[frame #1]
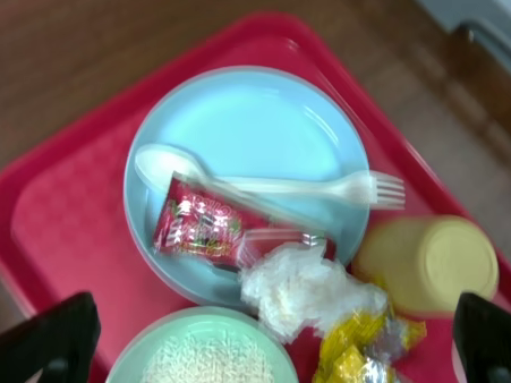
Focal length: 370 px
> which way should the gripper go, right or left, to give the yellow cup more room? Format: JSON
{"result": "left"}
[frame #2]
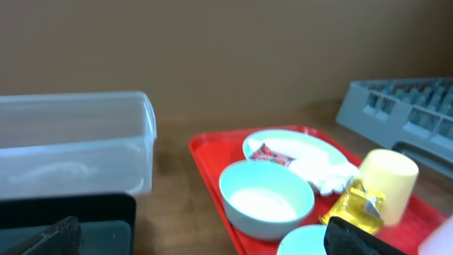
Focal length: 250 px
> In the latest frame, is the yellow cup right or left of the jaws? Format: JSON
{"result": "right"}
